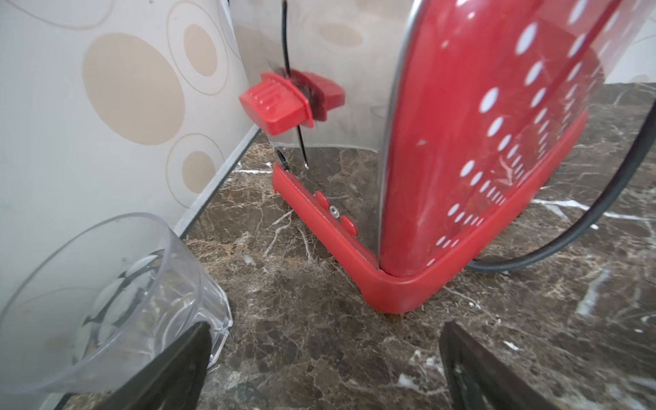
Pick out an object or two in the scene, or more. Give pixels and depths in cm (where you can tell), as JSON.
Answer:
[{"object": "red white-dotted toaster", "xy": [479, 141], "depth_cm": 7.7}, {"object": "clear plastic cup", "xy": [88, 291]}]

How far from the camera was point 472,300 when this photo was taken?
162 mm

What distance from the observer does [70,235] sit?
8.33 inches

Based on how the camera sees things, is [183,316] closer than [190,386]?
No

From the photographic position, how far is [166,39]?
27.5 cm

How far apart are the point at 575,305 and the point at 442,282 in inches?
3.39

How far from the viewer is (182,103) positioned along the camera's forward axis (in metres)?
0.304

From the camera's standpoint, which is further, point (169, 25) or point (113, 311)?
point (169, 25)

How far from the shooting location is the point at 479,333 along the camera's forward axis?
149mm

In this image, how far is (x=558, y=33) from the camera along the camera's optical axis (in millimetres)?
66

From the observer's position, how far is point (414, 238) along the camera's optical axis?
10.8 cm

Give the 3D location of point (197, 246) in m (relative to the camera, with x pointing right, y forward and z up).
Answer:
(-0.130, 0.235, -0.040)

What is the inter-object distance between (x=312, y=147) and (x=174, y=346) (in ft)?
0.337

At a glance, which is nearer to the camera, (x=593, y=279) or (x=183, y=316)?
(x=183, y=316)

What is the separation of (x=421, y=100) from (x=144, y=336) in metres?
0.154

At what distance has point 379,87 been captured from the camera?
7.1 centimetres

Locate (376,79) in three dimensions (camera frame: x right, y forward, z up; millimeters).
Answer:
(16, 71, 36)

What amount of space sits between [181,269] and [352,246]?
0.336 feet
